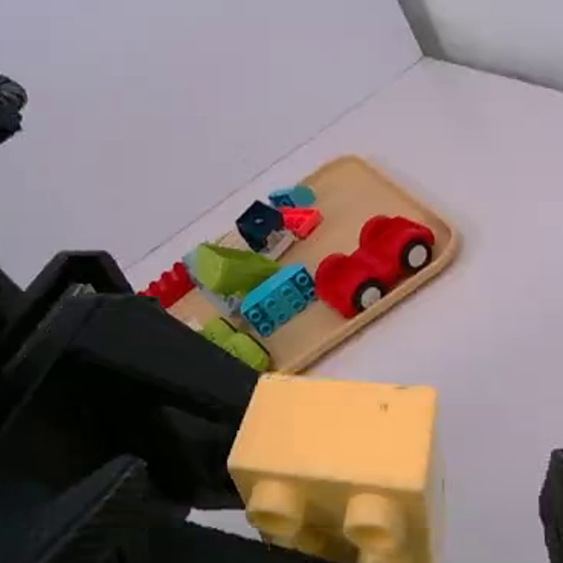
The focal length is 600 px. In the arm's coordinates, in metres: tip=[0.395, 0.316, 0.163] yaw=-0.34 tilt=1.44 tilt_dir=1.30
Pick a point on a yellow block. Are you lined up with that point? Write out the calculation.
Yellow block: pixel (339, 438)
Going straight down, the gripper lands at: (349, 485)
Gap right in the picture ≈ 0.001 m
Gap up in the picture ≈ 0.005 m
Picture right, in the arm's axes = (cos(yaw), sin(yaw)) = (cos(-0.34), sin(-0.34)) = (0.943, -0.333)
Picture up, in the arm's axes = (-sin(yaw), cos(yaw)) = (0.333, 0.943)
Move = gap right × picture right + gap up × picture up = 0.001 × (0.943, -0.333) + 0.005 × (0.333, 0.943) = (0.003, 0.004) m
New position = tip + move = (0.395, 0.316) + (0.003, 0.004) = (0.398, 0.320) m
Length of the move = √(0.003² + 0.004²) = 0.005 m
Lined up (within 0.02 m)? 0.005 < 0.02, so yes
